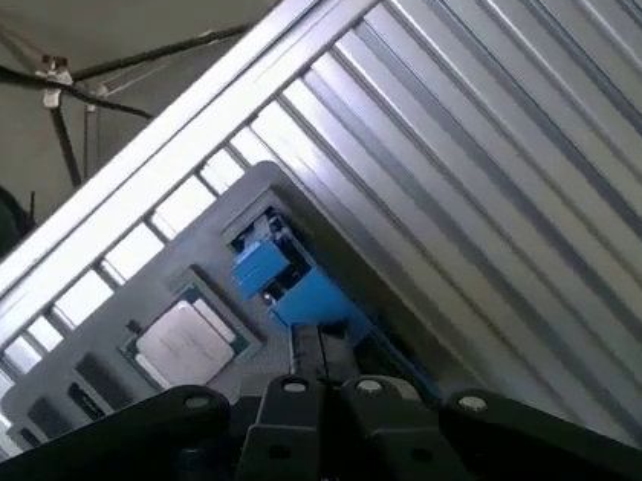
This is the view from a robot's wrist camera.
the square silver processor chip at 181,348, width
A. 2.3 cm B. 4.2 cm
B. 4.2 cm
